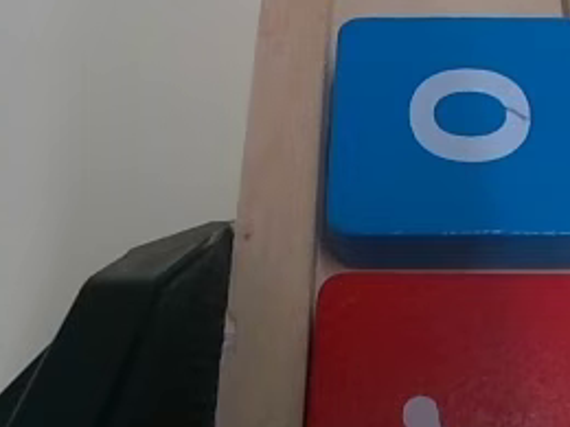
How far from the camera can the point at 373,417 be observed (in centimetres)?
8.4

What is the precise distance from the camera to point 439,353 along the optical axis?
0.086 m

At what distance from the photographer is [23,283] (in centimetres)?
10.9

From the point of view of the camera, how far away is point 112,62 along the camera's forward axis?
0.404 feet

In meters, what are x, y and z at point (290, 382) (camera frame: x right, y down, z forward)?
(0.001, 0.017, 0.091)

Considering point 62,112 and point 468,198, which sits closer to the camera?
point 468,198

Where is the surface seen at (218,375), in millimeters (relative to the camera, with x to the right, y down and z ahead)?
(-7, 17, 93)

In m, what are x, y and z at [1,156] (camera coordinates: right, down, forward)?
(-0.036, -0.008, 0.118)

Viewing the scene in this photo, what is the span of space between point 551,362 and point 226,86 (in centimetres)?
5.8

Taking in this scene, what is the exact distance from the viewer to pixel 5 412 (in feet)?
0.240

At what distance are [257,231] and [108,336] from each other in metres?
0.027

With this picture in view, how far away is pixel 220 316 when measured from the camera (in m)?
0.095

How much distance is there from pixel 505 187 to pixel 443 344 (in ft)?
0.064

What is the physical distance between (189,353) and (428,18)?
5.0 cm

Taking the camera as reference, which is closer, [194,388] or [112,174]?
[194,388]

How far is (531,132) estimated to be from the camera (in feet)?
0.316

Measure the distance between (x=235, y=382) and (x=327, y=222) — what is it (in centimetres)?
1.9

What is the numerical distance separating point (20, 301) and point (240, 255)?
0.027 meters

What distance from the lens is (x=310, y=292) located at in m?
0.096

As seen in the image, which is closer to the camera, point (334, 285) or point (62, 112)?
point (334, 285)

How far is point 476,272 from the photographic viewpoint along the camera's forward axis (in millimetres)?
90
